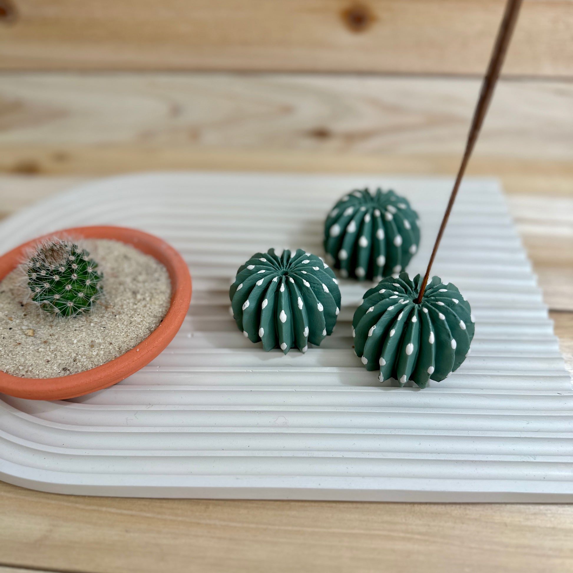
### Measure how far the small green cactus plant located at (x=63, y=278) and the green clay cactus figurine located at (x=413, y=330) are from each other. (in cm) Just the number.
12.4

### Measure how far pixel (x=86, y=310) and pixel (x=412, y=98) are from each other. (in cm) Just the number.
21.8

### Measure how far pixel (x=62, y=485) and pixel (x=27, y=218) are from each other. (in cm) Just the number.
14.0

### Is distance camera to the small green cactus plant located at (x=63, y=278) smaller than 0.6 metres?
yes

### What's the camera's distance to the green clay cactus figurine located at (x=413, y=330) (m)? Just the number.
0.264

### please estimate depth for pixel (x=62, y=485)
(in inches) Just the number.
10.1

